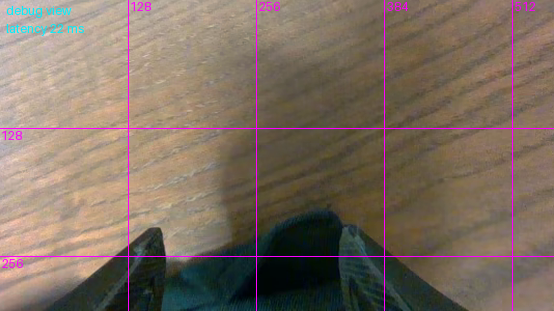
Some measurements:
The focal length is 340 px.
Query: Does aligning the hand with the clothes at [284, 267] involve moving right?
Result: Yep.
